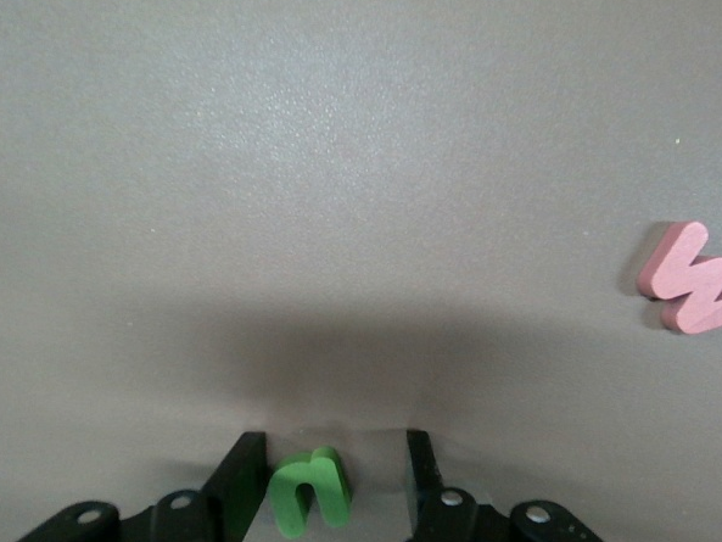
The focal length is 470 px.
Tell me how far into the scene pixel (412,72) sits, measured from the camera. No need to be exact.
14 cm.
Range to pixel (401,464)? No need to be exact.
15 cm.
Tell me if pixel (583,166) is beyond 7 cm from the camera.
Yes.
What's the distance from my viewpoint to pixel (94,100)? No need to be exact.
14 cm.
